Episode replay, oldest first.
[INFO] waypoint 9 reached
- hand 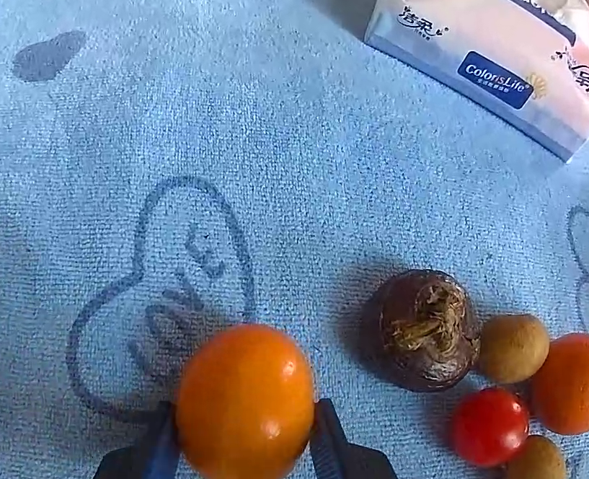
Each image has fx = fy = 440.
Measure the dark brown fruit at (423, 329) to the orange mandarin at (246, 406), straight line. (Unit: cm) 5.7 centimeters
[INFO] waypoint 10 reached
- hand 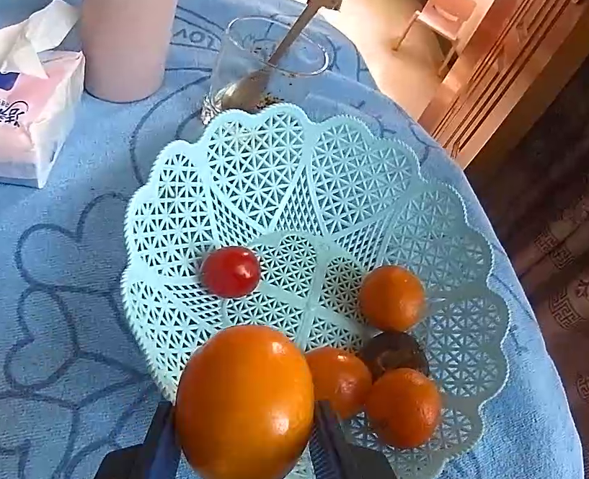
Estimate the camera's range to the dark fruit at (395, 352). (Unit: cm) 23.1 centimeters
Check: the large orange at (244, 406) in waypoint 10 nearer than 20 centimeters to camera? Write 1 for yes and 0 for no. 1
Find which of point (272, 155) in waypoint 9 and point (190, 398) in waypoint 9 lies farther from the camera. point (272, 155) in waypoint 9
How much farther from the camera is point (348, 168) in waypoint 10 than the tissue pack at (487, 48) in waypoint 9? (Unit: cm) 10.7 centimeters
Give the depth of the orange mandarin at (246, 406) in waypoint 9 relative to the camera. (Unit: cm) 9.8 centimeters
